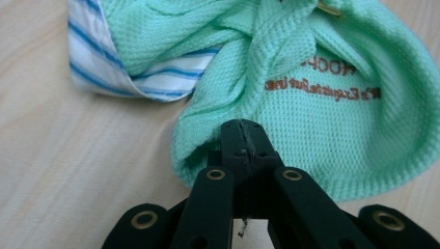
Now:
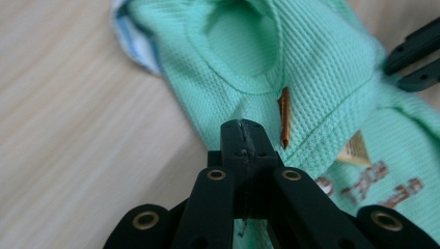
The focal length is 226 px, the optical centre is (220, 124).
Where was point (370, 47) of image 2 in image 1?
out of view
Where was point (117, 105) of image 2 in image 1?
out of view
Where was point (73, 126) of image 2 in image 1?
out of view
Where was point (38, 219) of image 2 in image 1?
out of view
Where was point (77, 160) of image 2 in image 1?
out of view
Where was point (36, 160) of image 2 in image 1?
out of view
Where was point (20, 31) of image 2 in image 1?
out of view
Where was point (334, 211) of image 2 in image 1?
on the gripper
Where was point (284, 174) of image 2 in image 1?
on the gripper
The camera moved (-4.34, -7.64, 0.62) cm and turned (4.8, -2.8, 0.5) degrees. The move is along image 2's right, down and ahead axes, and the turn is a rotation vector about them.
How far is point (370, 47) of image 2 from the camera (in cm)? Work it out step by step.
Same point in image 1: out of view, so can't triangulate
Depth ≈ 12.8 cm
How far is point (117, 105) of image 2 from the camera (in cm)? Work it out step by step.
Same point in image 1: out of view, so can't triangulate
Depth ≈ 13.3 cm
